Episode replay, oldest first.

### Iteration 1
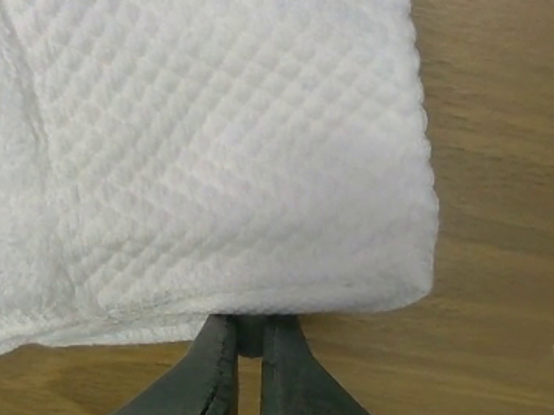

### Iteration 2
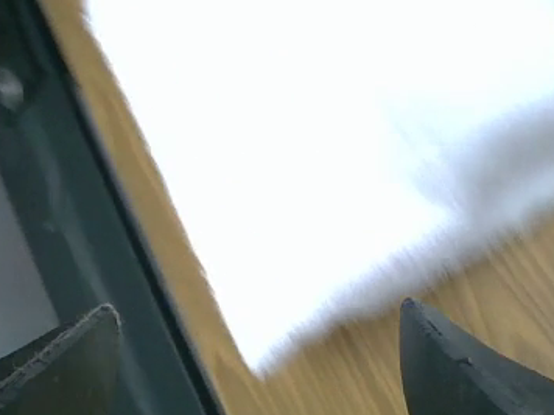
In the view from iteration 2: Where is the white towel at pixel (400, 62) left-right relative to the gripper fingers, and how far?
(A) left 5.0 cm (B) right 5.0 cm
(B)
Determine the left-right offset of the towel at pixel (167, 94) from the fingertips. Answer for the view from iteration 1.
Left 1.5 cm.
